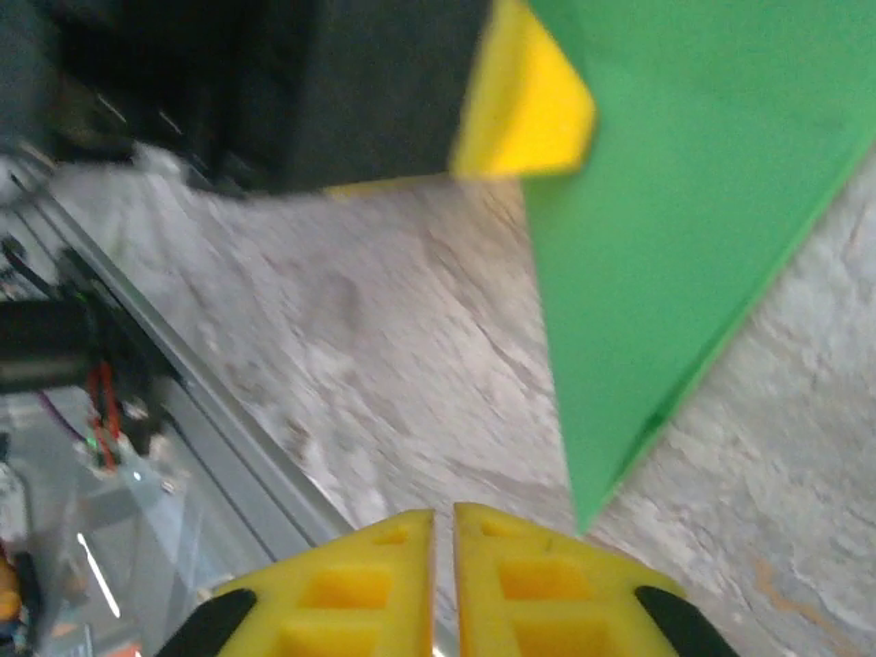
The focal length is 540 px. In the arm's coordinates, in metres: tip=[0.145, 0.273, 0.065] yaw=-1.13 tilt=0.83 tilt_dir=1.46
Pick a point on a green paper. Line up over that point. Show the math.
Green paper: at (737, 106)
Going straight down, the gripper lands at: (595, 459)
Error right in the image ≈ 0.032 m
Error up in the image ≈ 0.078 m
Image right, in the arm's axes = (cos(yaw), sin(yaw)) = (cos(-1.13), sin(-1.13)) = (0.427, -0.904)
Image up, in the arm's axes = (-sin(yaw), cos(yaw)) = (0.904, 0.427)
Move = error right × image right + error up × image up = 0.032 × (0.427, -0.904) + 0.078 × (0.904, 0.427) = (0.084, 0.004) m
Goal = tip + move = (0.145, 0.273) + (0.084, 0.004) = (0.229, 0.277) m
Length of the move = √(0.084² + 0.004²) = 0.084 m
Lined up before moving (within 0.02 m)? 0.084 ≥ 0.02, so no
